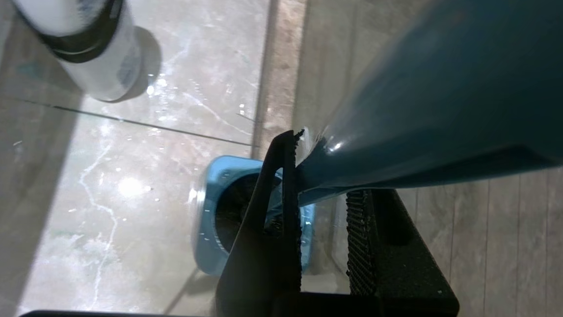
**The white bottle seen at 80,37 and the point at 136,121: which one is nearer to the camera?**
the white bottle seen at 80,37

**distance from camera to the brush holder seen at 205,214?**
10 in

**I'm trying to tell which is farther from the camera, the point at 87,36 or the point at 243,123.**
the point at 243,123

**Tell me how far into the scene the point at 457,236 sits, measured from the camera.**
20 in

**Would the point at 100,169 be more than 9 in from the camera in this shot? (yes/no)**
yes

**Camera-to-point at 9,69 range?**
14 in

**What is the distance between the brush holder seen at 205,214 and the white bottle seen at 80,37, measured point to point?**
7 in

